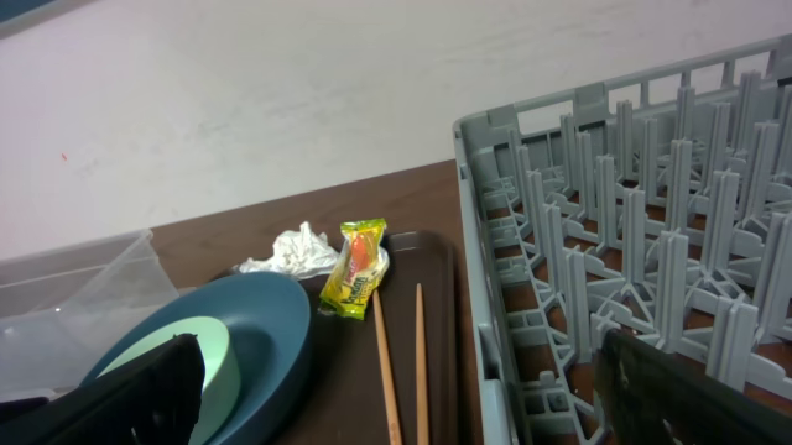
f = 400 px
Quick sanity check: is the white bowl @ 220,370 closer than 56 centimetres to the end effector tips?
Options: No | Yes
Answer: Yes
